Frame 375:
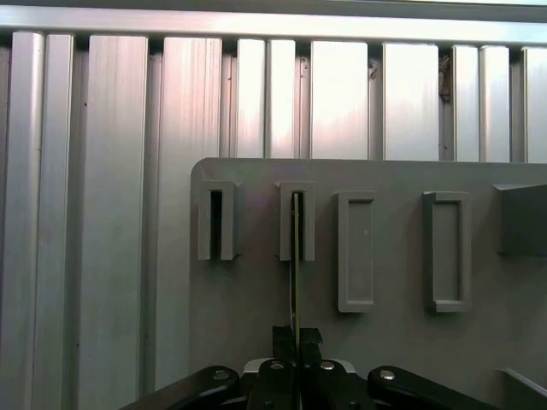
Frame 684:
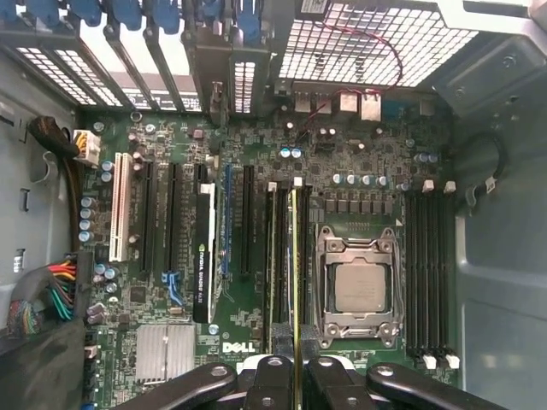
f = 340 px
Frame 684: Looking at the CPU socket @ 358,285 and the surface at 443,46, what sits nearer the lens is the surface at 443,46.
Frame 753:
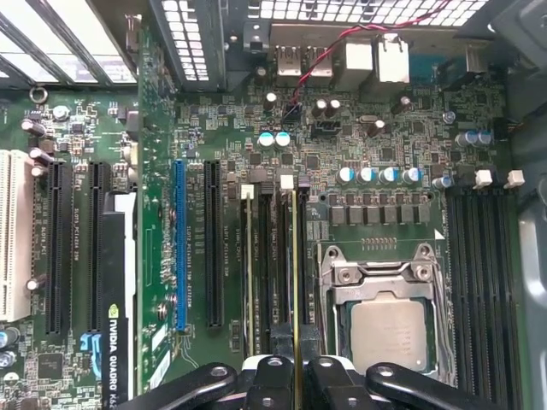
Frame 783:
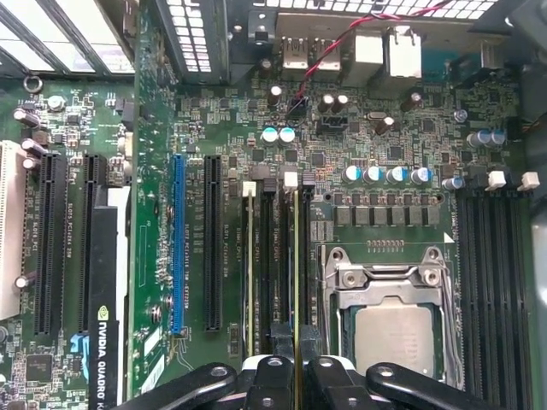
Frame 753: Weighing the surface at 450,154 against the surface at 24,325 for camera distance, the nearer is the surface at 24,325.
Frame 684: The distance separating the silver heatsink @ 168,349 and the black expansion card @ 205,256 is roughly 10.1 centimeters.
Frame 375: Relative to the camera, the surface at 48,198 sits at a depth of 17.6 centimeters.
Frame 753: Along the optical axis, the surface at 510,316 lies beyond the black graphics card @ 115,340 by 8.5 centimeters.
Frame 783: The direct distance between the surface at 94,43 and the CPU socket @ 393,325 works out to 20.2 centimeters.
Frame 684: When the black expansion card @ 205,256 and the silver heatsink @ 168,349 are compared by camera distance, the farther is the silver heatsink.
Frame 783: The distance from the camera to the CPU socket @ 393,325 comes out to 18.0 centimeters.
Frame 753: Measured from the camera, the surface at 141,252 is 11.9 centimeters away.
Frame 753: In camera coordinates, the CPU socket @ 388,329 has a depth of 18.8 centimeters.
